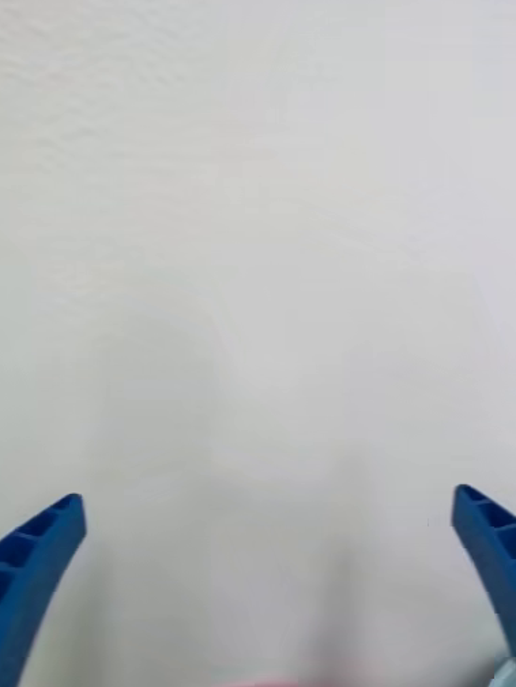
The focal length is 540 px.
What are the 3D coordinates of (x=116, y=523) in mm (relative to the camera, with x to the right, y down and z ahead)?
(-59, 75, 222)

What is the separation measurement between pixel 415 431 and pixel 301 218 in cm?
10.4

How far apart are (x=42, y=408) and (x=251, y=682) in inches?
6.53

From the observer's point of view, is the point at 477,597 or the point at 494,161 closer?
the point at 494,161

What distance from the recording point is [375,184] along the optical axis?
7.63 inches

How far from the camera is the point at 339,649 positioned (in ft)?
0.849

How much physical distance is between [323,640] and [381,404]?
0.414ft

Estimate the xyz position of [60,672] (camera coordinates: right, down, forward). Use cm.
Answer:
(-9.0, 15.0, 24.1)

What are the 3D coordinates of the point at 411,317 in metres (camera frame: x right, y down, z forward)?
(0.061, -0.010, 0.211)

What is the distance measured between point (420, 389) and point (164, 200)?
12.6cm

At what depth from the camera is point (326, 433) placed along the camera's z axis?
0.222 m

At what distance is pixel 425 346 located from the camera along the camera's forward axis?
0.215m

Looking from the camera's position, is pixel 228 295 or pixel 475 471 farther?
pixel 475 471

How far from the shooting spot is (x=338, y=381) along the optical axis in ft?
0.706

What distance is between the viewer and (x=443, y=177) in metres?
0.196

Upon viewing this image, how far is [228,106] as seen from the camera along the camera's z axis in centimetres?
18.4

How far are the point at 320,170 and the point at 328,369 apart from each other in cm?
7.5

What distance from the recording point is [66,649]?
9.37 inches

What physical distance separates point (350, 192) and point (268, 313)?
0.053 metres

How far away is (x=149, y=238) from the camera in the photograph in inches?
7.54

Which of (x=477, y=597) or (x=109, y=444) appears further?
(x=477, y=597)
